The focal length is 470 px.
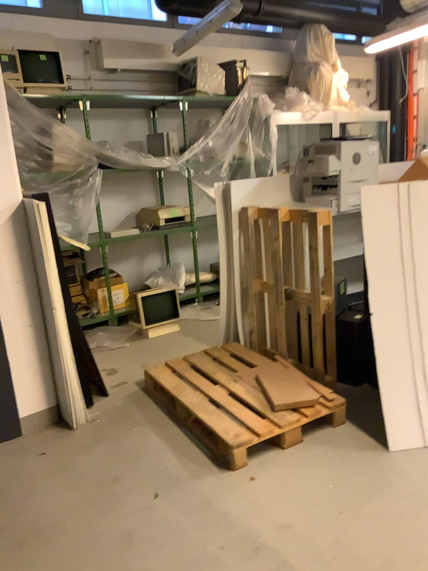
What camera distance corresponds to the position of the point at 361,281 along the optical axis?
3863 millimetres

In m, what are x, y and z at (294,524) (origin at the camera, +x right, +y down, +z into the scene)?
(0.35, 1.04, 2.01)

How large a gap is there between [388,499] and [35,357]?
2105 mm

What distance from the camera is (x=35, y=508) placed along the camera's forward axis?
225 centimetres

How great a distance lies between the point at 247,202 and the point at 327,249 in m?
0.88

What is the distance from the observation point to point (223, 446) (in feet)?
8.08

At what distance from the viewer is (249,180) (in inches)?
145

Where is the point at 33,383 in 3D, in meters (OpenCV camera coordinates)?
(-1.11, 0.65, 2.93)

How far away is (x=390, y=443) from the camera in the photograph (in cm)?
249

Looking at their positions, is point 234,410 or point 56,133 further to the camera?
point 56,133

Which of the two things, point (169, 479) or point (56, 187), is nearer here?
point (169, 479)

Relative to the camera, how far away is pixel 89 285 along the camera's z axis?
15.6 ft

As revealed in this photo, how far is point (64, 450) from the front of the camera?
8.88 feet

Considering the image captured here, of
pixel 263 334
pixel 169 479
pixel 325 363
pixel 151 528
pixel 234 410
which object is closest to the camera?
pixel 151 528

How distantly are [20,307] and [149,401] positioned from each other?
3.41 ft

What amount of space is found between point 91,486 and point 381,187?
2145mm

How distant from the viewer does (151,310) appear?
4477 mm

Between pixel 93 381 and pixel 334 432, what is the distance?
168cm

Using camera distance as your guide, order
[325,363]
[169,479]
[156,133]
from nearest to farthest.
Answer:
[169,479] → [325,363] → [156,133]

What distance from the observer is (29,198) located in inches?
107

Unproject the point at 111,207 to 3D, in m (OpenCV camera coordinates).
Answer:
(-0.98, -0.70, 4.59)

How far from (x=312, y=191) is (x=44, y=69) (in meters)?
2.66

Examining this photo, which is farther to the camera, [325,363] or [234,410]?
[325,363]
